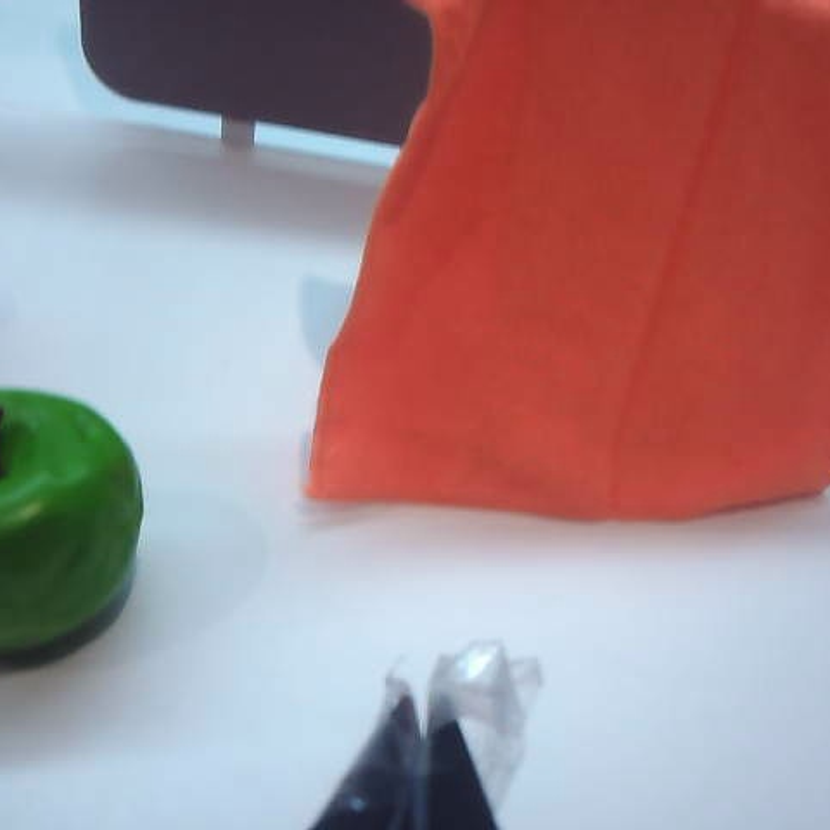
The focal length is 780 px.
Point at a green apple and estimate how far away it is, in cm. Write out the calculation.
Position in the image: (38, 505)
Edges: (36, 393), (36, 647)
Size in pixels = 647 - 393 = 254 px
True size ≈ 8.0 cm
Depth = focal length · true size / size in pixels = 780 · 8.0 / 254 = 24.6 cm
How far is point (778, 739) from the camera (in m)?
0.31
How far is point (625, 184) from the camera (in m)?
0.33
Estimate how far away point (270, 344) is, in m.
0.42
